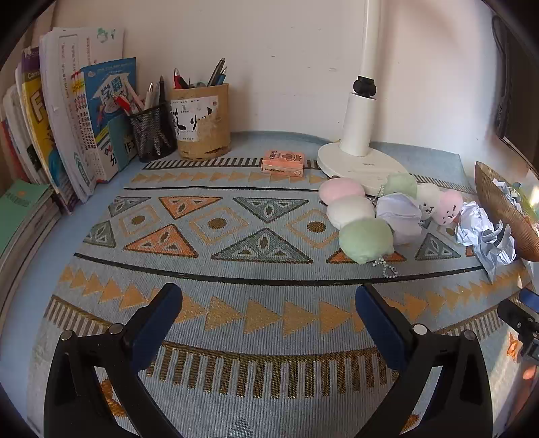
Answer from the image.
camera frame is x right, y down, z forward. where is the white desk lamp, in m?
(0.132, -0.106, 0.296)

